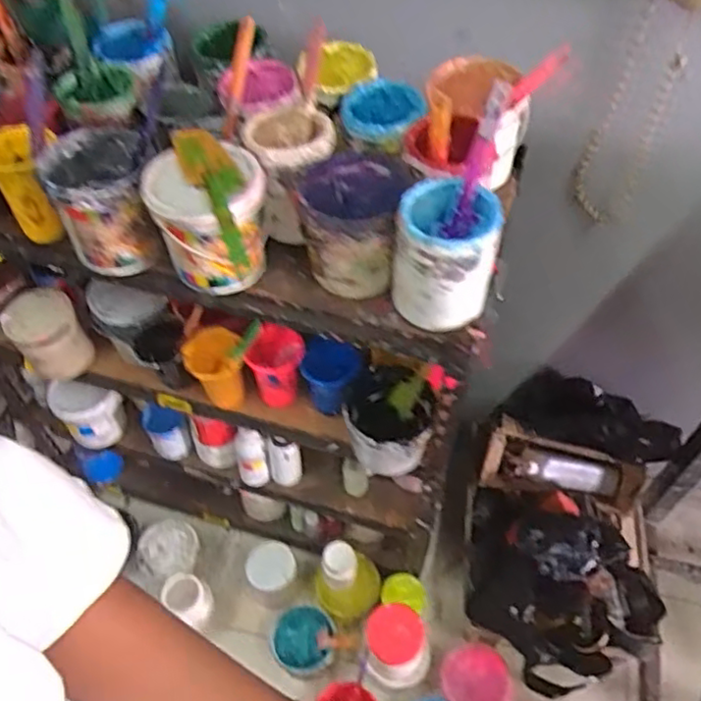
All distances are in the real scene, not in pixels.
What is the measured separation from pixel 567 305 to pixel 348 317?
0.642 m

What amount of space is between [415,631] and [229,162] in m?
0.829

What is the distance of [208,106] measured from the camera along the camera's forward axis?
0.832 meters

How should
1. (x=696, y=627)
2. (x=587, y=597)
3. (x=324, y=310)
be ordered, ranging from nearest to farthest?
(x=324, y=310) → (x=587, y=597) → (x=696, y=627)

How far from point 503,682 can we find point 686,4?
109.2cm

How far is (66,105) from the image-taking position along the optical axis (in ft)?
2.672

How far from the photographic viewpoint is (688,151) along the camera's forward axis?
0.909 meters

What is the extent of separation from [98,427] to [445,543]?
785 mm

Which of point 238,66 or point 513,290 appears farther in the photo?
point 513,290

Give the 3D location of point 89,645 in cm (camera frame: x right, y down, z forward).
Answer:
(-17.5, 19.8, 44.3)

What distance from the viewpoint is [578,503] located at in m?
1.358

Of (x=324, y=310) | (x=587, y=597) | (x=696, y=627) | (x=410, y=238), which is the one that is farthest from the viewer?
(x=696, y=627)

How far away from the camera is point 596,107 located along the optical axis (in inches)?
35.64

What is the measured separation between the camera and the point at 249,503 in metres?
1.408

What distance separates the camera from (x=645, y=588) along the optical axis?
4.000 feet

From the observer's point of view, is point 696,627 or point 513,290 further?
point 696,627

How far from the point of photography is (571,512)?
1255 millimetres

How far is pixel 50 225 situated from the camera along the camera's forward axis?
818 millimetres

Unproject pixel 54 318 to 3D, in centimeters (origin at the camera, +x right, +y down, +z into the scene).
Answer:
(-45.4, -4.9, 100.9)

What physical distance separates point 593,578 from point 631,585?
0.124 m

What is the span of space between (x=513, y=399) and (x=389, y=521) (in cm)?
42.1

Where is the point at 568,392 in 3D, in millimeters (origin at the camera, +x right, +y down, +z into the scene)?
(450, 86, 1358)
